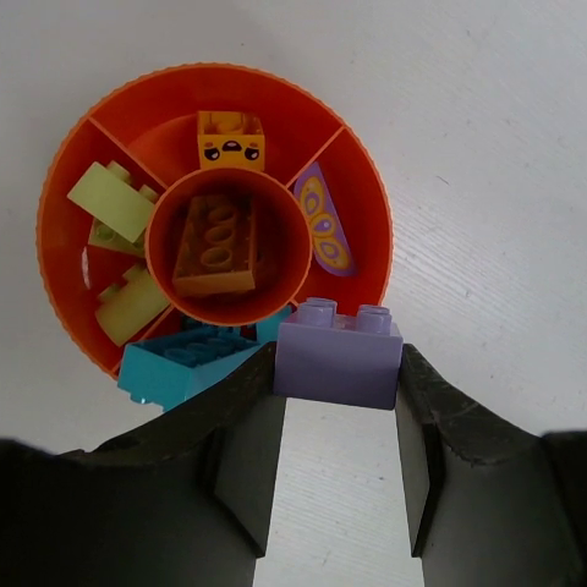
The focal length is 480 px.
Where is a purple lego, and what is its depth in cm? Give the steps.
Pixel: (335, 357)
Edges: (278, 344), (401, 360)
Span in the image = √((401 - 278)² + (360 - 344)²) = 124 px
Actual span ≈ 3.1 cm
Distance = focal length × actual span / span in the image = 480 × 3.1 / 124 = 12.0 cm
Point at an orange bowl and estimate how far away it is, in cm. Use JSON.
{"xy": [140, 127], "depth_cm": 22.0}
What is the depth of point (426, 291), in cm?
33.7
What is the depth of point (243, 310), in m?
0.194
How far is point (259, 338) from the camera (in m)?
0.247
